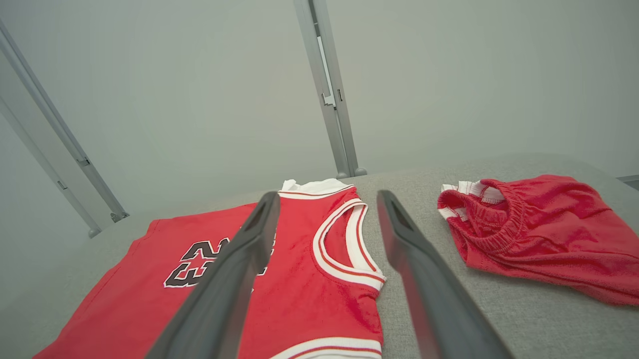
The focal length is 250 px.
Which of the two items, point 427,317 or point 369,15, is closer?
point 427,317

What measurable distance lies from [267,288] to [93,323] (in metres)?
0.221

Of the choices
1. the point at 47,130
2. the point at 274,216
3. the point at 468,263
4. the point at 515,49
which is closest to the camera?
the point at 274,216

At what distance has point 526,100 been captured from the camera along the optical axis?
1.858ft

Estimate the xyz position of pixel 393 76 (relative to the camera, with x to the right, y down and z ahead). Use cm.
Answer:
(17.5, -23.9, 57.7)

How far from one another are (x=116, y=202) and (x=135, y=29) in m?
0.617

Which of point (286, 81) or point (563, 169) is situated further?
point (286, 81)

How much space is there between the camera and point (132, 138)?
2.405 ft

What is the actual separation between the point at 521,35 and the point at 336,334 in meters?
0.675

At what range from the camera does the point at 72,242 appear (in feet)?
2.416

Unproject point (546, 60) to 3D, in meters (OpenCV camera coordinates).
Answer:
(0.503, -0.260, 0.521)

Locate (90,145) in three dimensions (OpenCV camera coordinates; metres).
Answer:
(-0.740, -0.103, 0.763)

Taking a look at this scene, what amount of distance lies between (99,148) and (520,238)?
1.059m

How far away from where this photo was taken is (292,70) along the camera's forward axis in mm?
584

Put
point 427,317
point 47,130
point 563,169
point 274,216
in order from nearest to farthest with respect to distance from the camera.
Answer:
1. point 427,317
2. point 274,216
3. point 563,169
4. point 47,130

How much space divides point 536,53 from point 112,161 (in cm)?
121.2

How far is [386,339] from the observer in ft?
0.655

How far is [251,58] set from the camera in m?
0.580

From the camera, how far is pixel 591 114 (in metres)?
0.559

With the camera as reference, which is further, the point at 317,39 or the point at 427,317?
the point at 317,39

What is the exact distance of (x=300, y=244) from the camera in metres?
0.314

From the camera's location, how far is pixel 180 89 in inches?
25.10

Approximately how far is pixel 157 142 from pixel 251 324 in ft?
2.290
